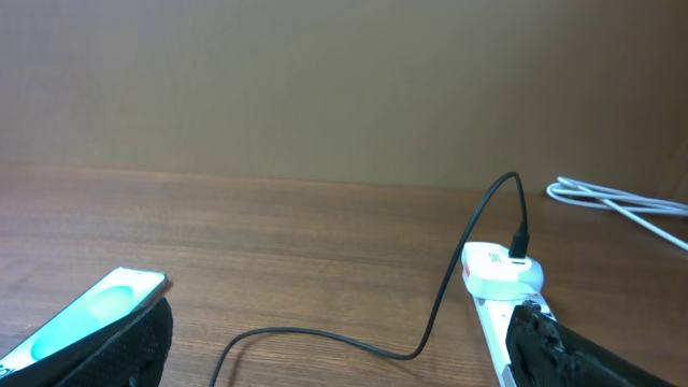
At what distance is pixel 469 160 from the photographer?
60.6 centimetres

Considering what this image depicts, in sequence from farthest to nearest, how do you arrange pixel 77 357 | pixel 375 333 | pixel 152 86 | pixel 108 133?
pixel 108 133 > pixel 152 86 > pixel 375 333 > pixel 77 357

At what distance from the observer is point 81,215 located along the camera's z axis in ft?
1.689

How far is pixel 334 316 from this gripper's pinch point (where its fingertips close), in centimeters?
26.5

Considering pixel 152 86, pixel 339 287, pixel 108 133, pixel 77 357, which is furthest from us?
pixel 108 133

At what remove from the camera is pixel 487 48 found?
1.720 feet

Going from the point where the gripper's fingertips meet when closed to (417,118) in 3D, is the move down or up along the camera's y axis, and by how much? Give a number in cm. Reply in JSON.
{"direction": "up", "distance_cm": 15.7}

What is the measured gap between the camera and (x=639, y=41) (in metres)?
0.502

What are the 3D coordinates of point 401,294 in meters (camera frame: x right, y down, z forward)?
(0.066, 0.110, 0.377)

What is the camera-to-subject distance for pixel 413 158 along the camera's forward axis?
0.612 m

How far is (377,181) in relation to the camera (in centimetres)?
63.8

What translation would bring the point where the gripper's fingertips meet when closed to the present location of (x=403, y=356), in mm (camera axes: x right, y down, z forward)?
(55, 108, 207)

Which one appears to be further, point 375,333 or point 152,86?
point 152,86

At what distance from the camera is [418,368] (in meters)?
0.293

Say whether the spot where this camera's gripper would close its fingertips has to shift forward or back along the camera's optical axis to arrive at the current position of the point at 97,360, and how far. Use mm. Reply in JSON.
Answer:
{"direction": "back", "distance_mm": 29}

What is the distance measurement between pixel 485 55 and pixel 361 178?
0.924 ft

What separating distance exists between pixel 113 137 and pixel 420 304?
0.621 metres

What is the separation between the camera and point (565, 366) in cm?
7.1

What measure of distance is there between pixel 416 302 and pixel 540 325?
29.9cm

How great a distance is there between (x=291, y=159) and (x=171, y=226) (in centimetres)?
23.3

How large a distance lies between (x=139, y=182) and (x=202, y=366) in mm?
450

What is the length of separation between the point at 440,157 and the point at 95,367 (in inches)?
23.33

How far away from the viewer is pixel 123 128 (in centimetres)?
63.5

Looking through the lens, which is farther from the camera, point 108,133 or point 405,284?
point 108,133

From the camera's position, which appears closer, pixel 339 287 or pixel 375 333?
pixel 375 333

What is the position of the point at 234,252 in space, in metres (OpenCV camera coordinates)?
(-0.134, 0.075, 0.441)

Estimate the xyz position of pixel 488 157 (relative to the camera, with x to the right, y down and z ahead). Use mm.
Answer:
(255, -60, 600)
